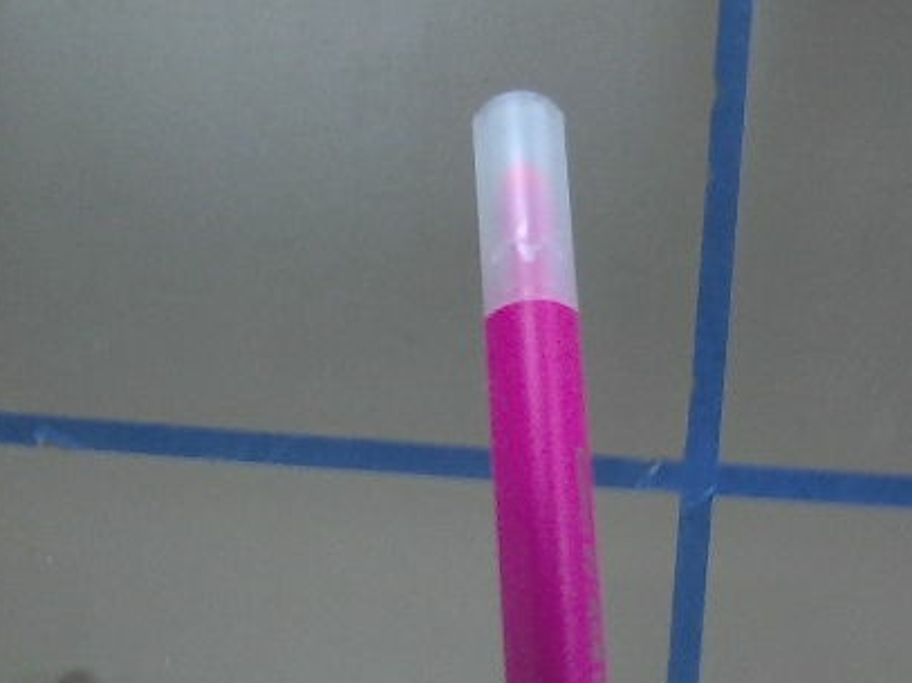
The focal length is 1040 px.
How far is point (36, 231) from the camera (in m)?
0.32
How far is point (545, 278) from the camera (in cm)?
16.4
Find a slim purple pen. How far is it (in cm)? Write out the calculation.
Location: (556, 668)
Endpoints: (499, 532), (593, 525)
Span in the image = √((593 - 499)² + (532 - 525)²) = 94 px
Physical span ≈ 1.4 cm
Depth = focal length × physical span / span in the image = 1040 × 1.4 / 94 = 15.5 cm
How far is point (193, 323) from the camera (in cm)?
32.3
